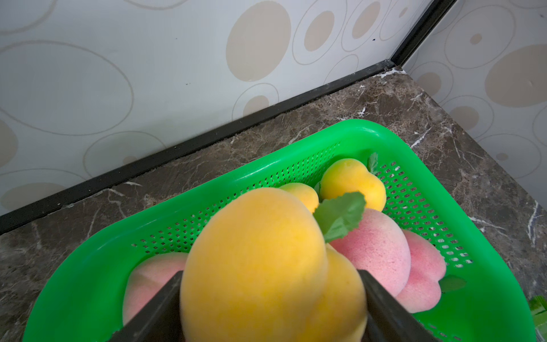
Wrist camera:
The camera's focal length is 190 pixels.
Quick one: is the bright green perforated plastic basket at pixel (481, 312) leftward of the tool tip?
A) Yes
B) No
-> B
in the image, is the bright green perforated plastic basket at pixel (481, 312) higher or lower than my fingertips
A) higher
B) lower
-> B
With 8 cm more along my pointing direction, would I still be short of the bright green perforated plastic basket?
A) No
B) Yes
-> A
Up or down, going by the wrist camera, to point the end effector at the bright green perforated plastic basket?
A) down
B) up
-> A
